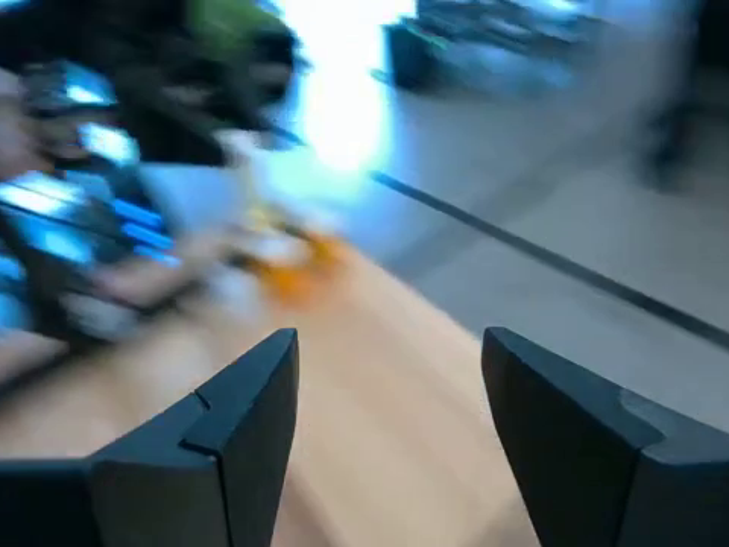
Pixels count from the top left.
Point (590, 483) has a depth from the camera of 6.8cm.
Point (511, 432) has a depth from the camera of 9.3cm.
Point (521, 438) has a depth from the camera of 8.8cm.
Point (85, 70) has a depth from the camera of 25.1cm.
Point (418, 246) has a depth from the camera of 202.9cm.
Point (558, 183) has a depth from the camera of 220.7cm.
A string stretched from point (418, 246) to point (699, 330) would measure 99.6cm.
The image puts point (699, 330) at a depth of 153.1cm.
